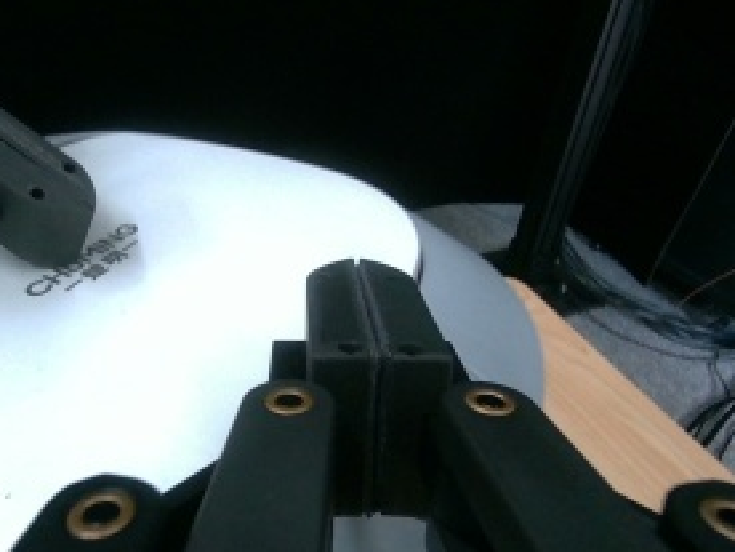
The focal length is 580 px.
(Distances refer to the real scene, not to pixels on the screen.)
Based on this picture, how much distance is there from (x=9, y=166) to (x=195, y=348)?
0.195 ft

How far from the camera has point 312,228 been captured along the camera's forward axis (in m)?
0.175

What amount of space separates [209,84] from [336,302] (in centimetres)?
109.9

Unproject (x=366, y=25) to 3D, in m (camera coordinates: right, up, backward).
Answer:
(-0.006, 0.498, -1.164)

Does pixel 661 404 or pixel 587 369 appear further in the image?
pixel 661 404

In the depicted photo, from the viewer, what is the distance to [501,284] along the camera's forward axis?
6.76 inches

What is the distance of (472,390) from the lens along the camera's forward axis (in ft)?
0.255

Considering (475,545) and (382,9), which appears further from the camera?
(382,9)

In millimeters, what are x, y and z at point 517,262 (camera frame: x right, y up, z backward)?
(397, 35, -1614)

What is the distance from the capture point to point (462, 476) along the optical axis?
6.9 cm

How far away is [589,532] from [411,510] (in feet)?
0.116

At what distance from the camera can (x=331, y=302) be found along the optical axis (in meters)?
0.094

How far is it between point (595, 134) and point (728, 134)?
25.0 cm

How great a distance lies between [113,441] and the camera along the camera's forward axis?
9.8cm

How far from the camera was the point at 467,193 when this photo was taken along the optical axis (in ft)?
5.144

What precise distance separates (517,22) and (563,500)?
140.5cm

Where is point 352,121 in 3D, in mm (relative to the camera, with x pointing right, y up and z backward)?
(-36, 341, -1289)

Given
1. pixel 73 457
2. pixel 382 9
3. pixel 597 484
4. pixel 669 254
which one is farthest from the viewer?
pixel 669 254

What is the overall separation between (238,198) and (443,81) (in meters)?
1.233

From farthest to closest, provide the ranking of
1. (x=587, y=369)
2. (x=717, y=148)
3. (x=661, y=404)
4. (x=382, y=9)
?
(x=661, y=404) → (x=717, y=148) → (x=382, y=9) → (x=587, y=369)

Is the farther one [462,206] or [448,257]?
[462,206]

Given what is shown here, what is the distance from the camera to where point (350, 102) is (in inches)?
49.34

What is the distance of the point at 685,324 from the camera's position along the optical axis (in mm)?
1547
